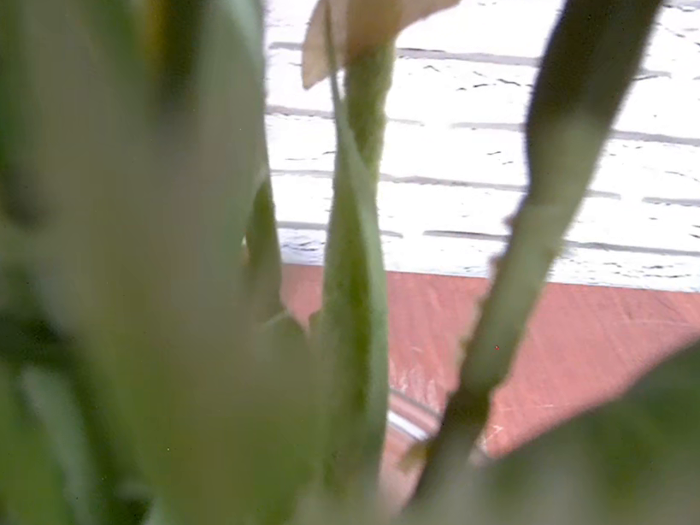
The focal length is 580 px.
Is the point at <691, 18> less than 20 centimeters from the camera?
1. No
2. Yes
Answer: 1. No
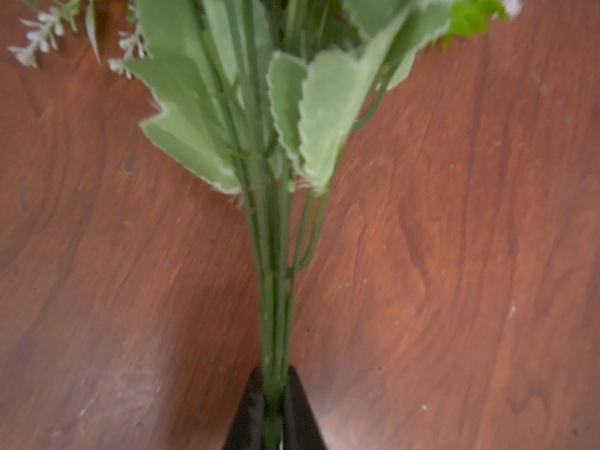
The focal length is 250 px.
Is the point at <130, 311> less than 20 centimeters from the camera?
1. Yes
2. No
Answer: 1. Yes
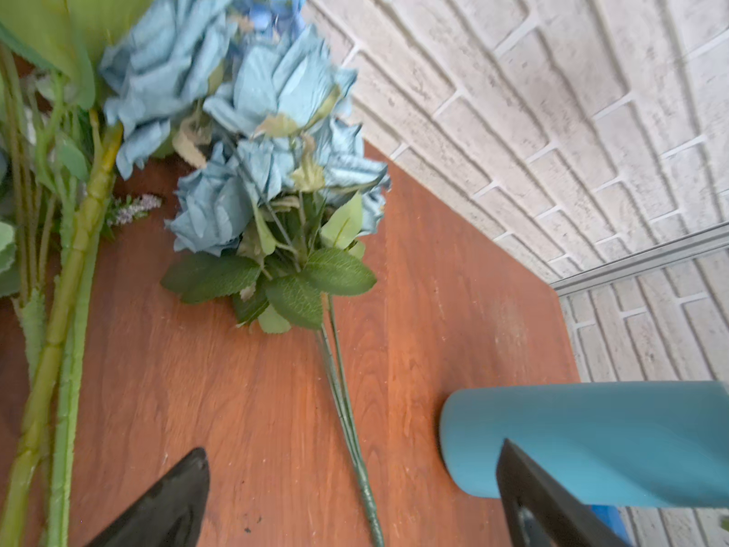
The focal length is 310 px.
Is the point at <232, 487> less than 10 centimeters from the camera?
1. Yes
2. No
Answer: 2. No
